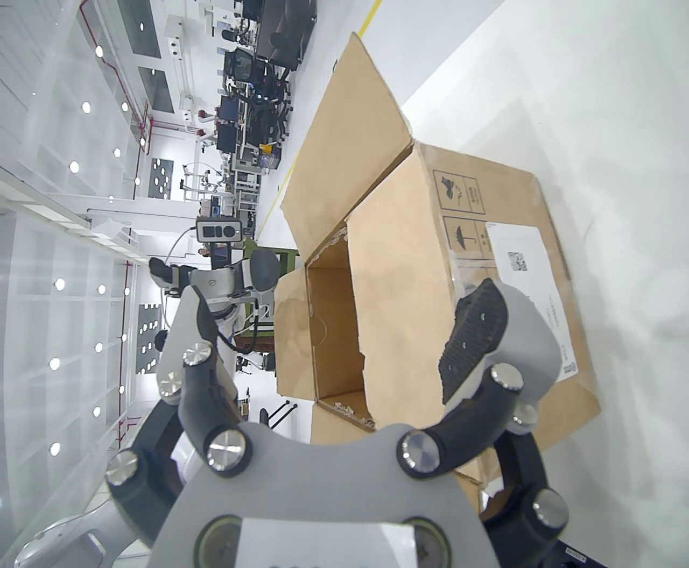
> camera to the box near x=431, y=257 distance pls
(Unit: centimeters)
about 18 centimetres
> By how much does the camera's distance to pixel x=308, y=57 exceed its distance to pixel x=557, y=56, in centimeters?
about 303 centimetres
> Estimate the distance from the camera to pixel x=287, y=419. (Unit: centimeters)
about 346 centimetres
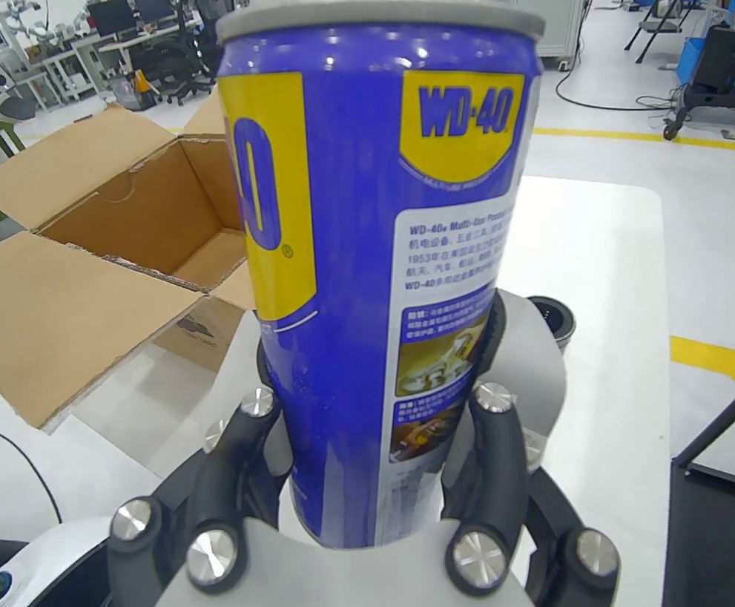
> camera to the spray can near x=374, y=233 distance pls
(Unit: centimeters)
about 6 centimetres
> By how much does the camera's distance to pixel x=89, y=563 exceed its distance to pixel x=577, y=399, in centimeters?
about 19 centimetres
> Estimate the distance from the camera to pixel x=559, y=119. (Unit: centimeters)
about 224 centimetres
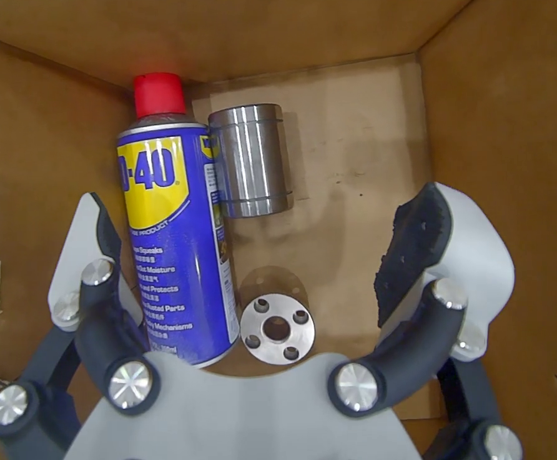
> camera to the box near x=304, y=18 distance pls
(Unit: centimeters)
about 13 centimetres
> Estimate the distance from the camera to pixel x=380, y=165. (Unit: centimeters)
about 22 centimetres
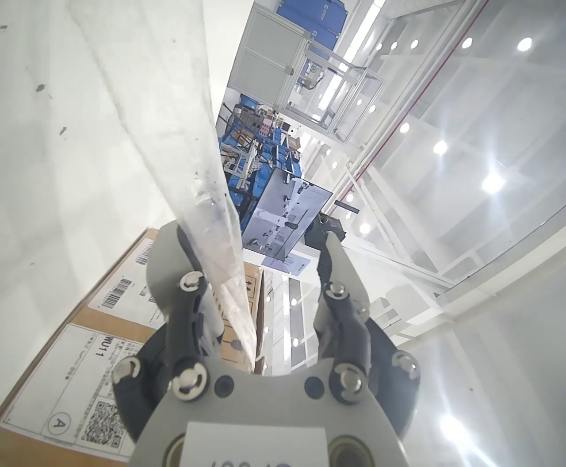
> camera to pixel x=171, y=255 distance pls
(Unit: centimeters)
about 9 centimetres
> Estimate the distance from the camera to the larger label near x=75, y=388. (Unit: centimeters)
about 13 centimetres
